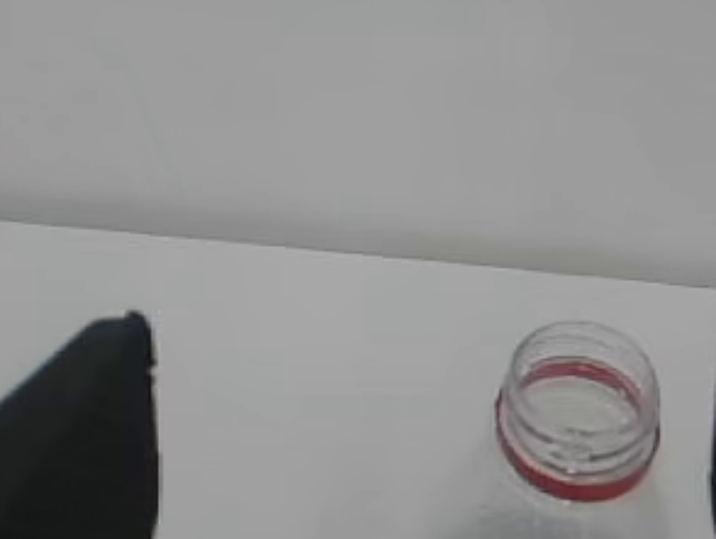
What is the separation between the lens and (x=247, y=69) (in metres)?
0.531

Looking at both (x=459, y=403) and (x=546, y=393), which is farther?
(x=459, y=403)

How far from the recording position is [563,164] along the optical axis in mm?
539

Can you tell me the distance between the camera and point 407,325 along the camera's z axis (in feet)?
1.788

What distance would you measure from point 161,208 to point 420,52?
163 millimetres

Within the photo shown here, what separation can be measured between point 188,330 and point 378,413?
0.315 ft

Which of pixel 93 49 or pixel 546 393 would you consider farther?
pixel 93 49

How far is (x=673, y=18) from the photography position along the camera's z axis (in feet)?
1.569

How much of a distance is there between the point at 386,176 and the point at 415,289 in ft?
0.177

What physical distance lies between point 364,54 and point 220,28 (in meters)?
0.064

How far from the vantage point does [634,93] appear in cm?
50.7

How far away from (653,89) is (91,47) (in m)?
0.250

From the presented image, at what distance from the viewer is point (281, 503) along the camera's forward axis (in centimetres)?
47.8

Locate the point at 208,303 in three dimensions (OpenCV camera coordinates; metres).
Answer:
(-0.068, 0.015, 0.556)

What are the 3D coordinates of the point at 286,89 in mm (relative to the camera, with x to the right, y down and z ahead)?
(-33, -81, 535)

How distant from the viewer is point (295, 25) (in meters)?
0.510

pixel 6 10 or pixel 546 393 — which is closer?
pixel 546 393

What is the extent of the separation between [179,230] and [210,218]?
0.76 inches

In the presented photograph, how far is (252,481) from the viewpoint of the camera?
0.485 meters

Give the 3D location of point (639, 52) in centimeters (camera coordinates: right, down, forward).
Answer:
(11.9, -9.1, 49.2)

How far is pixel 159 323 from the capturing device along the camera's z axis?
54.7cm
